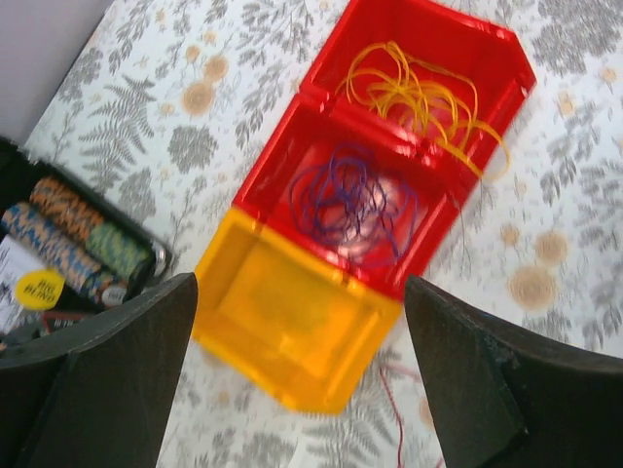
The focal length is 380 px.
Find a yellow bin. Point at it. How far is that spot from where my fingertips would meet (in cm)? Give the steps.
Where the fingertips would meet: at (300, 283), depth ~ 14.9 cm
Yellow bin: at (282, 316), depth ~ 40.3 cm
Ahead = object depth - fingertip depth = 40.3 - 14.9 = 25.4 cm
Right of the fingertips ~ -2.1 cm
Down from the fingertips ~ 6.5 cm
Distance = sqrt(ahead**2 + right**2 + down**2) = sqrt(25.4**2 + (-2.1)**2 + 6.5**2) = 26.3 cm
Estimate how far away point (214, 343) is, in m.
0.34
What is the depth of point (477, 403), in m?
0.09
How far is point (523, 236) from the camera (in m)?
0.37
